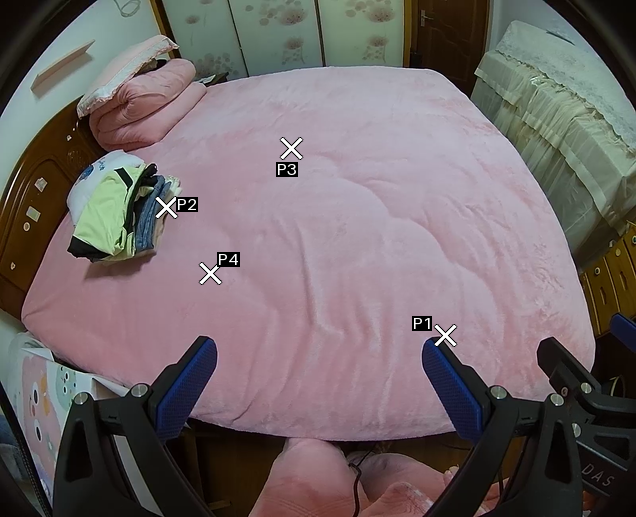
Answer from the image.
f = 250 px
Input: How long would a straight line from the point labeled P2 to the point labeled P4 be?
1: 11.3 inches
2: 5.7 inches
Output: 1
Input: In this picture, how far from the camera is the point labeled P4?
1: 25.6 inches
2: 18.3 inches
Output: 2
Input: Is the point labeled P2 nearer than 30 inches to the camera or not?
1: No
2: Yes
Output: 2
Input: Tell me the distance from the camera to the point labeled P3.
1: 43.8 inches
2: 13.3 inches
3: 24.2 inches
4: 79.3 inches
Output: 3
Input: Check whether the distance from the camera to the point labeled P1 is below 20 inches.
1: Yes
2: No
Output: 1
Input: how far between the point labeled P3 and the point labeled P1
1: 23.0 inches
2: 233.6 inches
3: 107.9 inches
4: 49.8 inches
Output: 1
